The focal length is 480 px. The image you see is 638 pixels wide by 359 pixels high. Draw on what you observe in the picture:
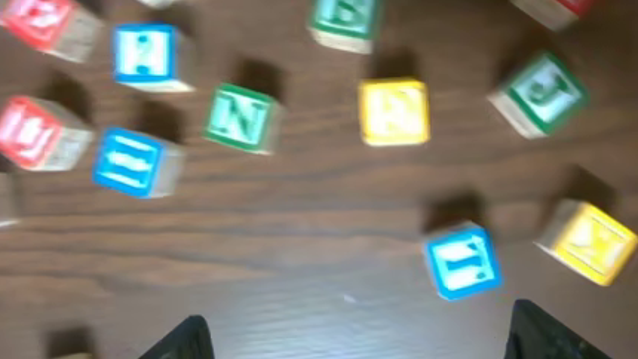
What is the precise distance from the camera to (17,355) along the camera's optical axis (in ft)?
0.98

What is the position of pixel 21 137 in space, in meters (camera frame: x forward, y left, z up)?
(0.264, 0.157, 0.023)

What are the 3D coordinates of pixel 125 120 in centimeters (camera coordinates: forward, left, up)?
(28.8, 11.3, 3.4)

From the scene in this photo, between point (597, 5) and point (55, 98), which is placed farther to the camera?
point (55, 98)

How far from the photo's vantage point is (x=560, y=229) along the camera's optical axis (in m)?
0.24

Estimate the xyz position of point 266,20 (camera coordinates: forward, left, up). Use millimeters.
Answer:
(277, 30, 91)

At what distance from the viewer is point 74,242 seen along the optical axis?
11.57 inches

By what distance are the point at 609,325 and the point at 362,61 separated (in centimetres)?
20.1

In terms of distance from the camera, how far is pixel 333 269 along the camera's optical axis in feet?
0.90

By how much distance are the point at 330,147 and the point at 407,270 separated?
8.2 centimetres

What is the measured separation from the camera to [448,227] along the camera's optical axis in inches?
10.19

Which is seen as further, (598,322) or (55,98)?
(55,98)

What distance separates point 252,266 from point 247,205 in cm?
3.5

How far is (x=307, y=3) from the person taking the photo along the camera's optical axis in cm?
27.4

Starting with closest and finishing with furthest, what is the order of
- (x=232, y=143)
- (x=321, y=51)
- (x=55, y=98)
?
(x=232, y=143) → (x=321, y=51) → (x=55, y=98)

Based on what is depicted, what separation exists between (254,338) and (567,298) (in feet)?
0.58

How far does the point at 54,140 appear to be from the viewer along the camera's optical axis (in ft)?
0.86

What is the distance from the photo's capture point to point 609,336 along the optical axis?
25.6 centimetres

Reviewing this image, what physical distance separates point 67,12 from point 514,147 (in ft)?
0.82

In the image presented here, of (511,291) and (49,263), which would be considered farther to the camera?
(49,263)

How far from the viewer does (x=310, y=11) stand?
273mm

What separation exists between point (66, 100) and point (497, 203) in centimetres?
25.8

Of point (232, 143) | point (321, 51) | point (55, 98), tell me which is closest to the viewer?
point (232, 143)
